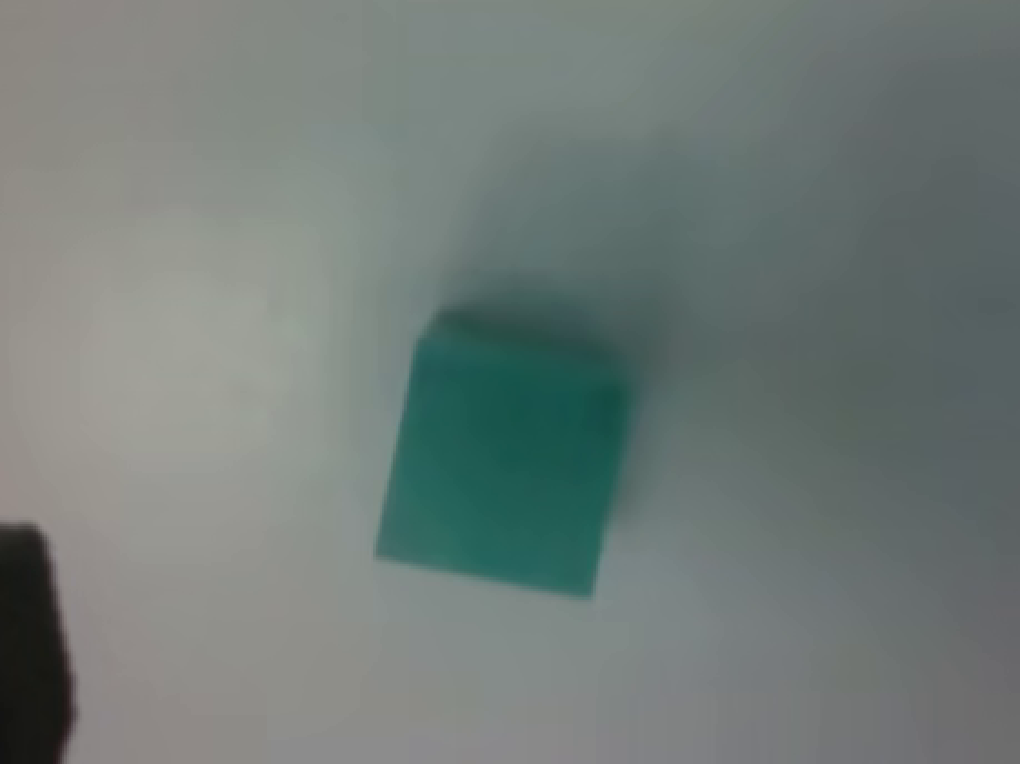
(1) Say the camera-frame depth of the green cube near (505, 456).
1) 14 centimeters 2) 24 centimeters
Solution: 2) 24 centimeters
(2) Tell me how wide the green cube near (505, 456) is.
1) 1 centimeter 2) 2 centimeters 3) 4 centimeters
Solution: 3) 4 centimeters
